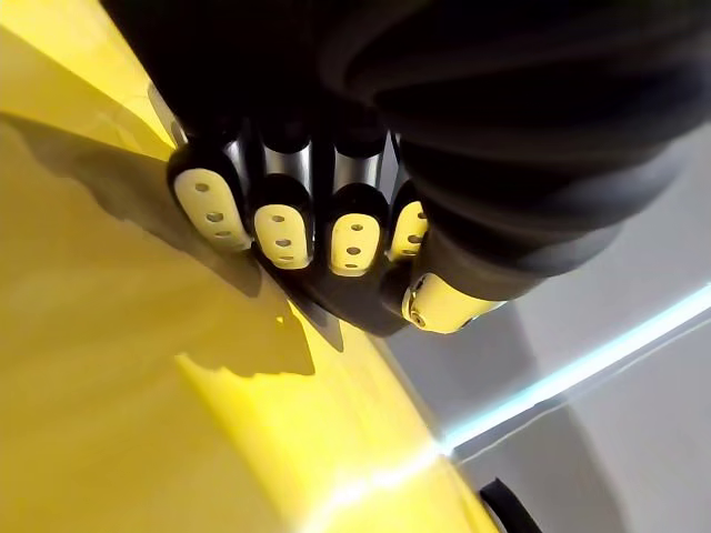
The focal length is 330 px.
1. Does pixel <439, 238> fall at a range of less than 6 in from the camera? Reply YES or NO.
YES
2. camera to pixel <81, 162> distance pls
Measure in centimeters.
It's roughly 9 cm from the lens.
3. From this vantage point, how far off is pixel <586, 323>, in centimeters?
About 80 cm.
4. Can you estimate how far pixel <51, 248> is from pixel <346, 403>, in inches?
Looks like 4 in.
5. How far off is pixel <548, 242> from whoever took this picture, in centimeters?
About 7 cm.
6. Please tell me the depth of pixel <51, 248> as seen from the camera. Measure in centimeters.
Depth: 6 cm.
